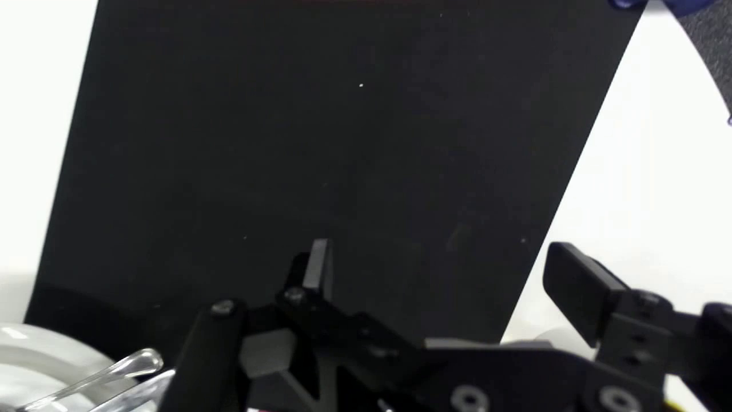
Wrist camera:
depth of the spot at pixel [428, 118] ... 0.312 m
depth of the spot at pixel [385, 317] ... 0.340 m
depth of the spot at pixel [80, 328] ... 0.305 m
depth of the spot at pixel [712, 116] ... 0.344 m
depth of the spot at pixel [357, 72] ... 0.298 m
